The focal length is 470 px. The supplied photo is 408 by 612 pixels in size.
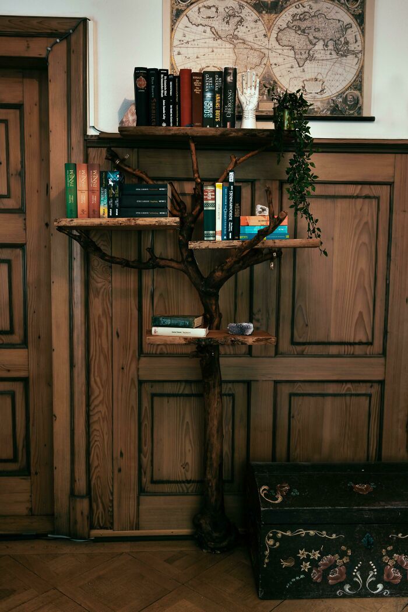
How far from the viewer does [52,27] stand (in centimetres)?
205

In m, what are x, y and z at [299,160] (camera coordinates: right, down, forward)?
(0.40, -0.61, 1.97)

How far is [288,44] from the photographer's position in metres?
2.14

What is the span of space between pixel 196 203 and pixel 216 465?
1173 millimetres

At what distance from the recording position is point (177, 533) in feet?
7.54

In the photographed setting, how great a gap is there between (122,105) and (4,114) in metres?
0.59

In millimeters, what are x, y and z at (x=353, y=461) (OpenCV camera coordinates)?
(739, 768, 2344)

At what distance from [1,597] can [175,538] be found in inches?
30.9

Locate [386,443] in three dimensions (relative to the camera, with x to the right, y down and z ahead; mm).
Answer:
(898, 675, 2330)

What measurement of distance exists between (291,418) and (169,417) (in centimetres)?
59

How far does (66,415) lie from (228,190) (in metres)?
1.27

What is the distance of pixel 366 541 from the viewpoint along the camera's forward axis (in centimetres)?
188

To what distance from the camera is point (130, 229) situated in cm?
213

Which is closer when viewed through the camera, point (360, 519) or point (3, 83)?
point (360, 519)

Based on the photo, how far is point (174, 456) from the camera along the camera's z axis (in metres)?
2.29

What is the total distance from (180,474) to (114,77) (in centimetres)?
187

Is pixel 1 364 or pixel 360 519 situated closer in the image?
pixel 360 519

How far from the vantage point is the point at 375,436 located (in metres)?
2.33

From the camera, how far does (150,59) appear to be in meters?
2.10

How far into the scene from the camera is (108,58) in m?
2.10
